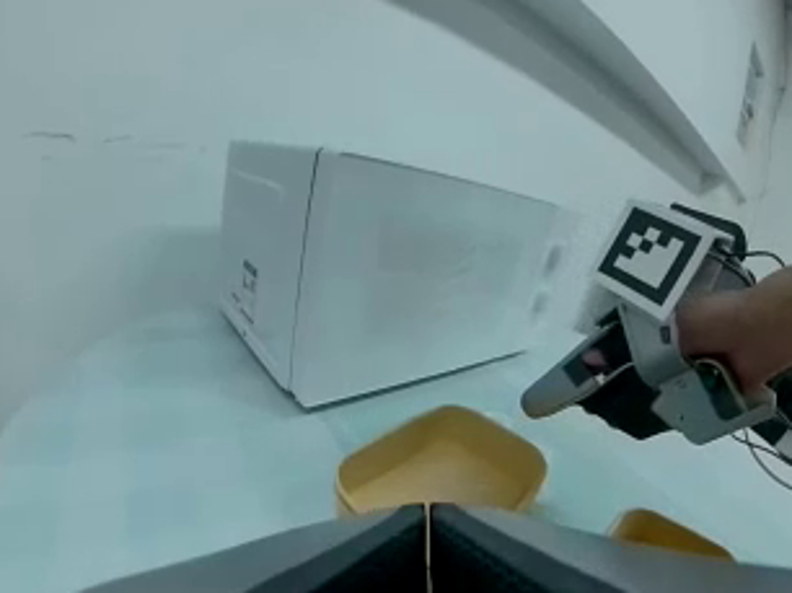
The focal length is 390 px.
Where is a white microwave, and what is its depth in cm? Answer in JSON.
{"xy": [366, 275], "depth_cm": 36.0}
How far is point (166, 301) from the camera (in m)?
0.611
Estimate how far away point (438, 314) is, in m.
0.452
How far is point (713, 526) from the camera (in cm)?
32.4
